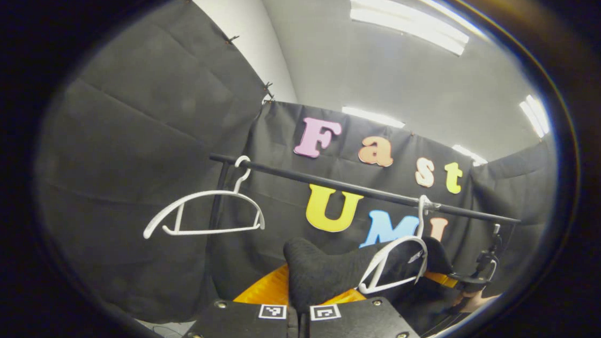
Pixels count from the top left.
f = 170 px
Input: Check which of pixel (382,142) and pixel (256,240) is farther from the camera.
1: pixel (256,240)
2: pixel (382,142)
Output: 2
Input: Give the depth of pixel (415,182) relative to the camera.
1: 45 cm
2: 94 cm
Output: 2
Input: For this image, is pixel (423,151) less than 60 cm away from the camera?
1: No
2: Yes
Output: 1
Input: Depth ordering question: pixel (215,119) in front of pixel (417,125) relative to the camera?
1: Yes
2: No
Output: 1
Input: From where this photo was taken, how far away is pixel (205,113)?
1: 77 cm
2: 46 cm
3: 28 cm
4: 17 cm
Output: 1
